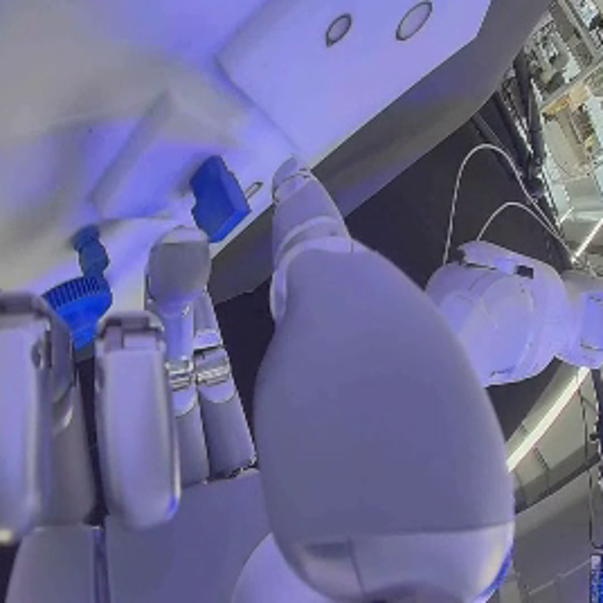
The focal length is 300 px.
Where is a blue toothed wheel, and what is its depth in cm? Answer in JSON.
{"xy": [77, 304], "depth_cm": 15.1}
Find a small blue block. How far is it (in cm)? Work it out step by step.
Location: (219, 192)
Opposite edges: (196, 172), (236, 227)
Apparent span = √((236 − 196)² + (227 − 172)²) = 68 px
Real span ≈ 2.8 cm
Depth = focal length × real span / apparent span = 300 × 2.8 / 68 = 12.4 cm
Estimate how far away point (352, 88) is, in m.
0.146
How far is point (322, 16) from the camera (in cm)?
8.7
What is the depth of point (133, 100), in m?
0.084
